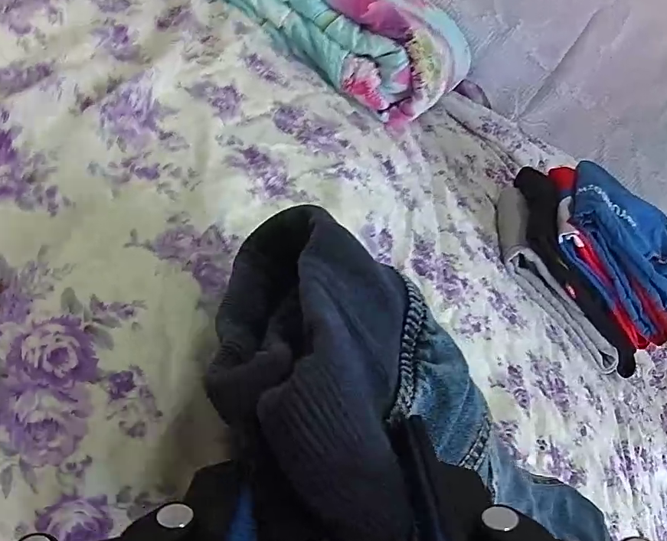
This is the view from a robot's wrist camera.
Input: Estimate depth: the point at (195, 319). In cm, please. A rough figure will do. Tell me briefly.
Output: The point at (195, 319) is at a depth of 17cm.
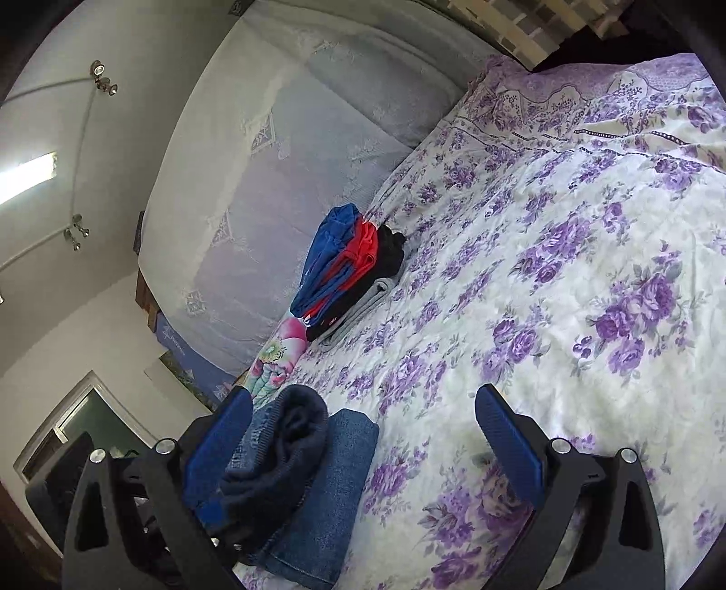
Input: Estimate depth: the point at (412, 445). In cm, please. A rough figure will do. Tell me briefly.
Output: The point at (412, 445) is at a depth of 16cm.
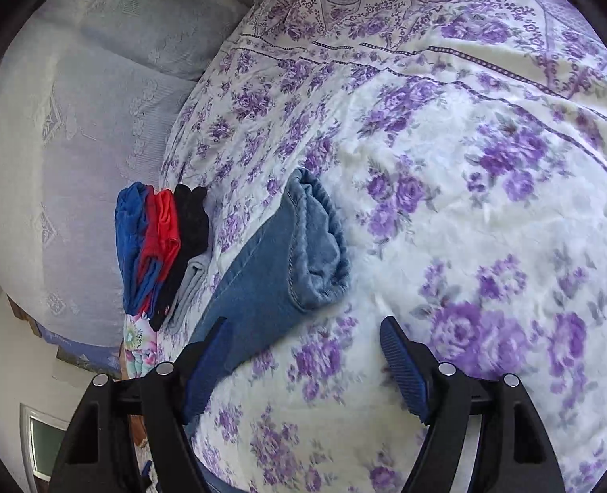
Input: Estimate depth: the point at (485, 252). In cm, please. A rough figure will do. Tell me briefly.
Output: The point at (485, 252) is at a depth of 8cm.
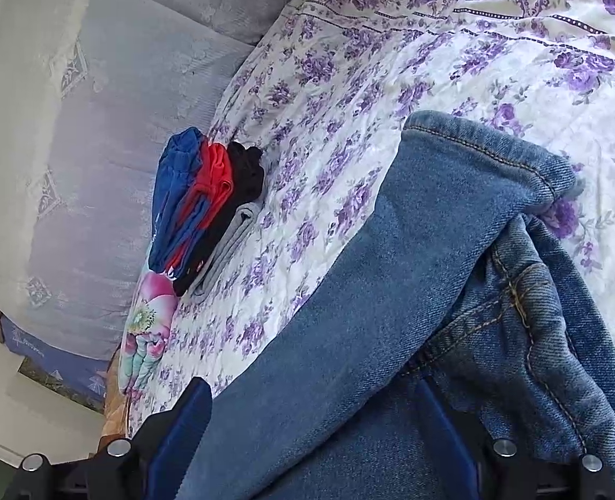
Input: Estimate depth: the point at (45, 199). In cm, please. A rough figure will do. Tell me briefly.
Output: The point at (45, 199) is at a depth of 88cm.
